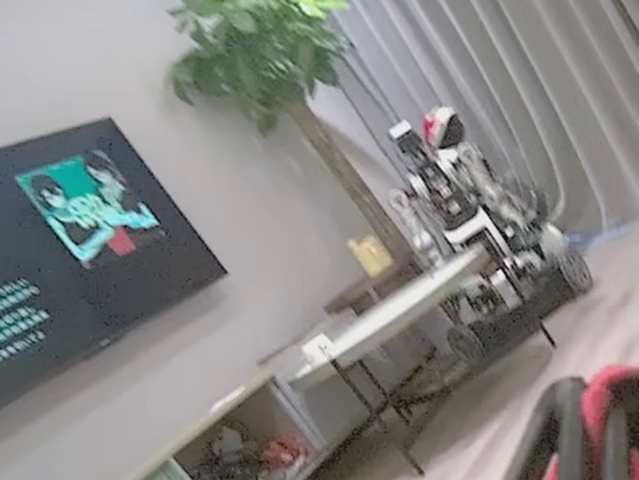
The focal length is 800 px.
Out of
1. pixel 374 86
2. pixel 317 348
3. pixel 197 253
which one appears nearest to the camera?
pixel 317 348

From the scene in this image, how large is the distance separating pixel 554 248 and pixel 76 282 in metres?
1.653

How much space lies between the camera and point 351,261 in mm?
3704

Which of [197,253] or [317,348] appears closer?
[317,348]

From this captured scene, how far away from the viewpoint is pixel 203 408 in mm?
2973

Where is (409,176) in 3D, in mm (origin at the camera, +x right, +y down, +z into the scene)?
(342, -243, 3129)

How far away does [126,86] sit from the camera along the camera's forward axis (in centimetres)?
341.7

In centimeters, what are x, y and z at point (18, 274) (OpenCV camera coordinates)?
(-85.6, 10.8, 277.5)

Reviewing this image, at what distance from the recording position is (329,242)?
3674 millimetres

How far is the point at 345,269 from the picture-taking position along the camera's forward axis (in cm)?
366.0

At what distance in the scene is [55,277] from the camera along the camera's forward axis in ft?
9.321

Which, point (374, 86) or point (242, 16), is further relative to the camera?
point (374, 86)

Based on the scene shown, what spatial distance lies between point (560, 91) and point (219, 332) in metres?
1.840

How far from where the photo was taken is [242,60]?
3.557 m

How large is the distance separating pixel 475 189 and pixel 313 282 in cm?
83.5

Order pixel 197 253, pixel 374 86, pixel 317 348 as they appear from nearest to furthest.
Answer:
1. pixel 317 348
2. pixel 197 253
3. pixel 374 86

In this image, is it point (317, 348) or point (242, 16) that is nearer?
point (317, 348)

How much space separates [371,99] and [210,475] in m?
2.162

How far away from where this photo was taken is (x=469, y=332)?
3090 millimetres

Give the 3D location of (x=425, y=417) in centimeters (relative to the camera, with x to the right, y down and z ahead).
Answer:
(38.9, 67.0, 302.6)

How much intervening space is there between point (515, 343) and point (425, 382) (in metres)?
0.502

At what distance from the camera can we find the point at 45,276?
282.3cm

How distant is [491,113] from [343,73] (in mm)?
834
